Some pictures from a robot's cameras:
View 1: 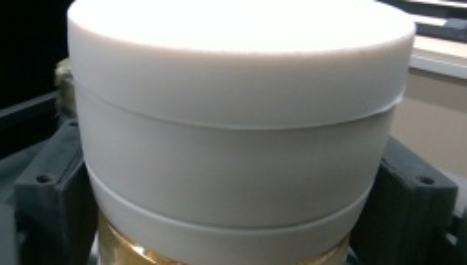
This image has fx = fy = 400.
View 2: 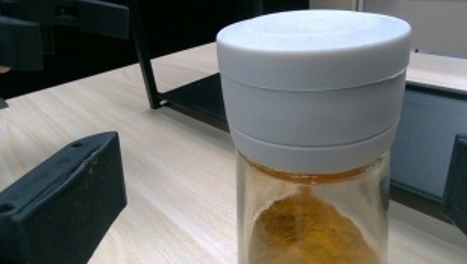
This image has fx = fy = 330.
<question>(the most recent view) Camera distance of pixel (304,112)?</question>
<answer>3.7 inches.</answer>
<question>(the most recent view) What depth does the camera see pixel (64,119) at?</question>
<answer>18.2 inches.</answer>
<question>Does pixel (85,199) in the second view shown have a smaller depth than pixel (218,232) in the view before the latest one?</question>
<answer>No.</answer>
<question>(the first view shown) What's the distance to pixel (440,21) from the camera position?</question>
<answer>66.8 inches.</answer>
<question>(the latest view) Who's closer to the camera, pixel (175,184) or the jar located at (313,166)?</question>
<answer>The jar located at (313,166).</answer>
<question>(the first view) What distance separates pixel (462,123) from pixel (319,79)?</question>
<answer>62.5 inches.</answer>
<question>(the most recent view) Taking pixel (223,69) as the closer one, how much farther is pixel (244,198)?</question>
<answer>0.9 inches.</answer>
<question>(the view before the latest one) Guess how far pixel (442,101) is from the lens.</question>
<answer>56.4 inches.</answer>
